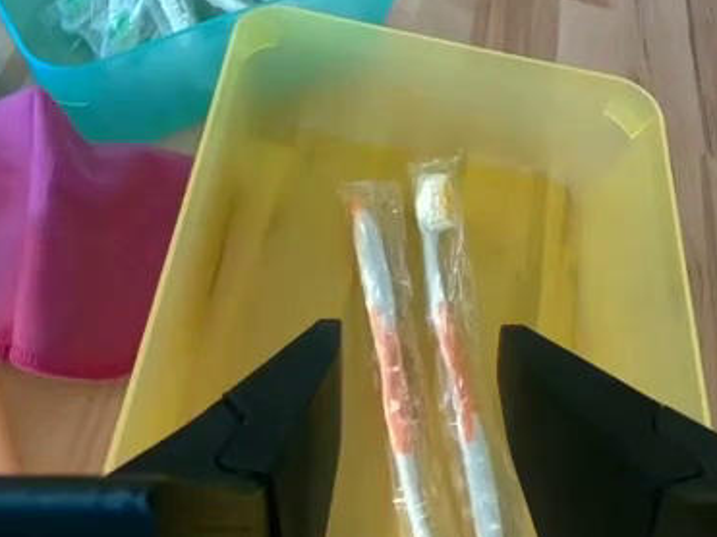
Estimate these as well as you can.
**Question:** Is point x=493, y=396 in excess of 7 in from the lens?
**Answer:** yes

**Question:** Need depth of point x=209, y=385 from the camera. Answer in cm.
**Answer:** 24.8 cm

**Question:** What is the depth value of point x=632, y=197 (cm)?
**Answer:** 27.3 cm

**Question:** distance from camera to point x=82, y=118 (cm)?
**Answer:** 25.2 cm

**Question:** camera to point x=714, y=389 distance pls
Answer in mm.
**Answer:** 284 mm

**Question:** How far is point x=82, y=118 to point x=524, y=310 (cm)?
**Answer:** 20.7 cm

